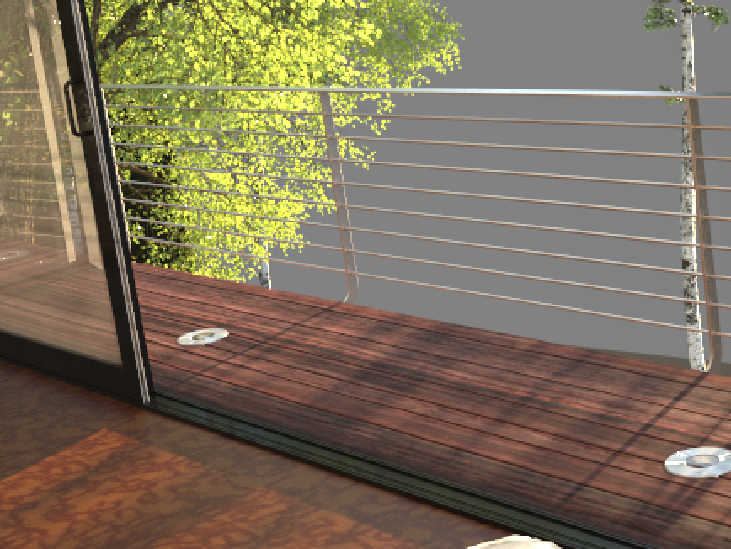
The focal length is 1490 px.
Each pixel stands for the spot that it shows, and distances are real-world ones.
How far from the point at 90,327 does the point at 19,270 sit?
1.51ft

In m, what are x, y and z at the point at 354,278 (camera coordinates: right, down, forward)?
(-0.04, 0.01, 5.39)

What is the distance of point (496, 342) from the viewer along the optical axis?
15.1 feet

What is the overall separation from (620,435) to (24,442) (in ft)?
5.74

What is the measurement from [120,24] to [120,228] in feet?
42.8

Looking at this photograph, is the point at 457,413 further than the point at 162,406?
No

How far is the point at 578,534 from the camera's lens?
10.5ft

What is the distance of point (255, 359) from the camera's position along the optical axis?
4808mm

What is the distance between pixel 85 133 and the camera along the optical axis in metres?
4.34

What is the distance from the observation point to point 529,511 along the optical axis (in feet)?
10.9

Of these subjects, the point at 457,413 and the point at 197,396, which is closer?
the point at 457,413

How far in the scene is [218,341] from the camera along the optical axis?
5.09 meters

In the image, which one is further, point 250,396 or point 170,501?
point 250,396

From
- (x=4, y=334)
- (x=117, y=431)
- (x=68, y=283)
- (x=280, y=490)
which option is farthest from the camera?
(x=4, y=334)

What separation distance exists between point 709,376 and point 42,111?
2129 millimetres

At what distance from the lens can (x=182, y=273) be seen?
6.16 m

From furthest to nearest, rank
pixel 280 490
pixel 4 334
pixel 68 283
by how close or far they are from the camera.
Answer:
pixel 4 334
pixel 68 283
pixel 280 490

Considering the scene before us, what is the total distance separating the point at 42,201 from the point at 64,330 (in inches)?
16.9

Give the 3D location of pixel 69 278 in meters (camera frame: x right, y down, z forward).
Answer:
(-0.92, 0.01, 4.70)

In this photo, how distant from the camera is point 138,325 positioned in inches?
180

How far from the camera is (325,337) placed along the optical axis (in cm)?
494

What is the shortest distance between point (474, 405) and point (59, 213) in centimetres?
146

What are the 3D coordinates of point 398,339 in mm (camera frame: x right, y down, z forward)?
(107, 207, 4795)
